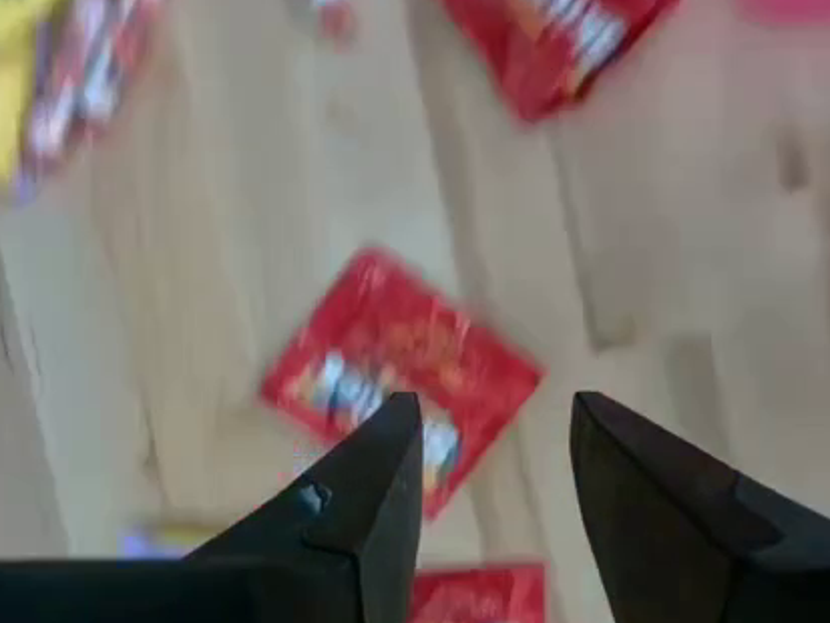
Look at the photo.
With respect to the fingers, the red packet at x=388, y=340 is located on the left.
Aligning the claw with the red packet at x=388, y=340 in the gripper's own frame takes 3 cm to the left and 4 cm down.
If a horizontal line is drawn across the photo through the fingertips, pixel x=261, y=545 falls below it.
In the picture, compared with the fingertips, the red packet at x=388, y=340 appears higher.
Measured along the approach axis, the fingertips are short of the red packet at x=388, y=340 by 13 cm.
